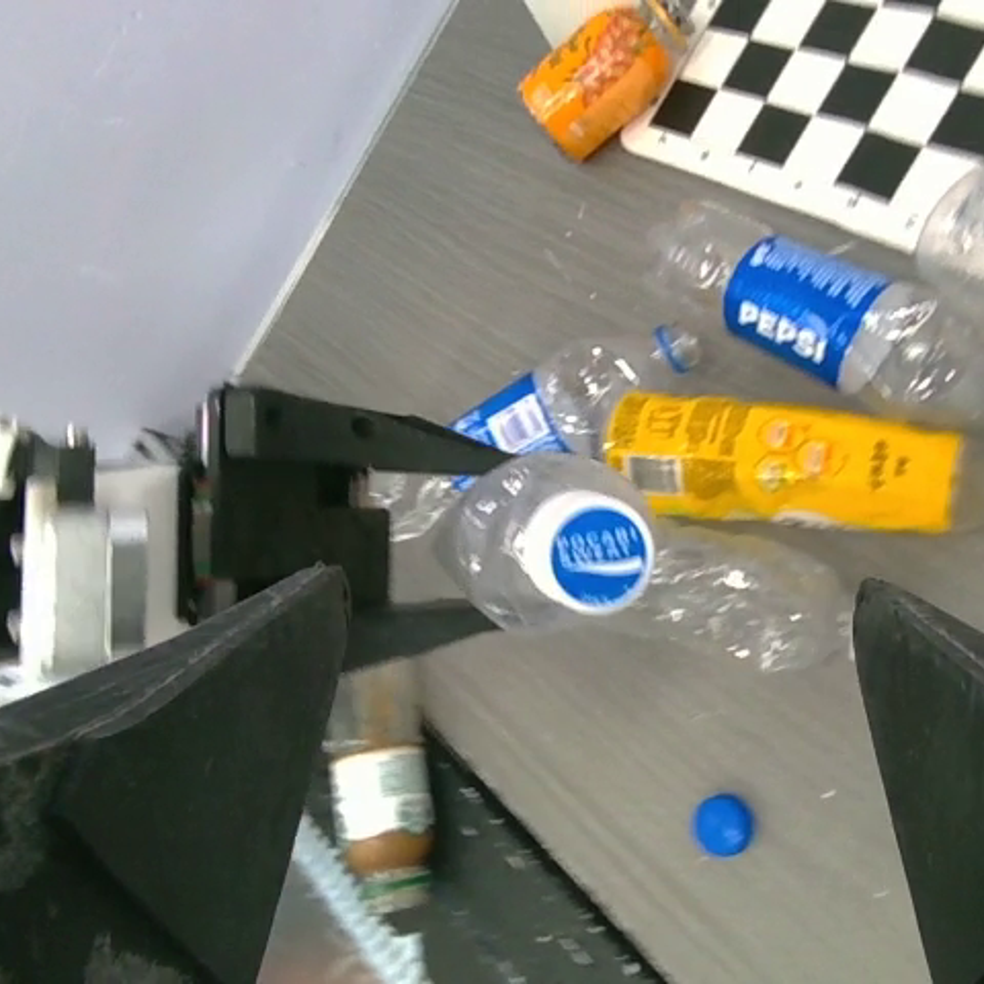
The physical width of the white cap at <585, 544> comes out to 33mm.
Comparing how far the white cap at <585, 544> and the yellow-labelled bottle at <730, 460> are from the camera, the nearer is the white cap.
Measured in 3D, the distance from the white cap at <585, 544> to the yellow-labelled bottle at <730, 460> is 222mm.
